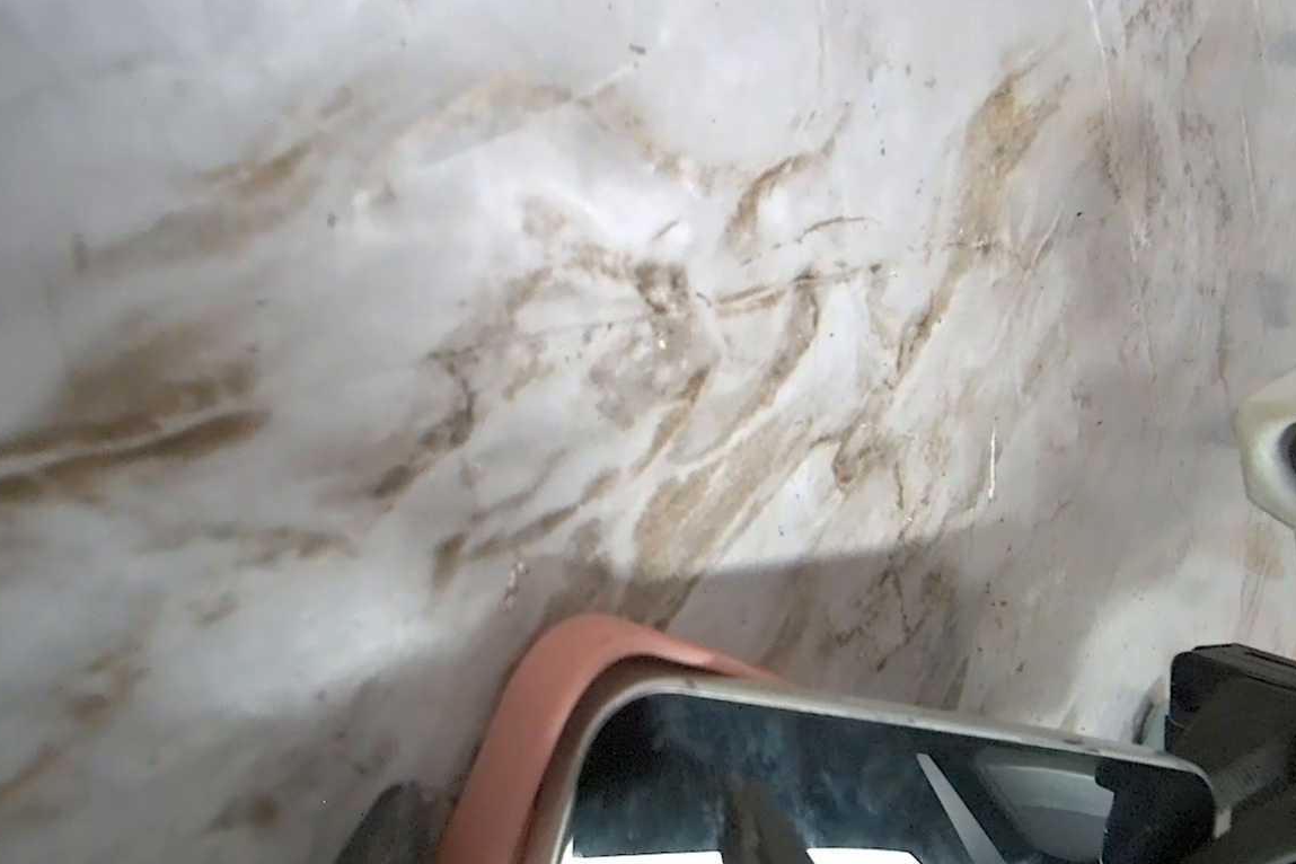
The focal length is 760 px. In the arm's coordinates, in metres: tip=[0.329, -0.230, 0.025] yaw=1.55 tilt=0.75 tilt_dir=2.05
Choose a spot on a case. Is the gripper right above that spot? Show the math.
Case: pixel (513, 748)
Going straight down, the gripper lands at: (572, 839)
Gap right in the image ≈ -0.003 m
Gap up in the image ≈ 0.009 m
Image right, in the arm's axes = (cos(yaw), sin(yaw)) = (cos(1.55), sin(1.55)) = (0.021, 1.000)
Image up, in the arm's axes = (-sin(yaw), cos(yaw)) = (-1.000, 0.021)
Move = gap right × image right + gap up × image up = -0.003 × (0.021, 1.000) + 0.009 × (-1.000, 0.021) = (-0.009, -0.003) m
Target = tip + move = (0.329, -0.230) + (-0.009, -0.003) = (0.320, -0.233) m
Distance to move = √((-0.009)² + (-0.003)²) = 0.009 m
Lined up (within 0.02 m)? 0.009 < 0.02, so yes
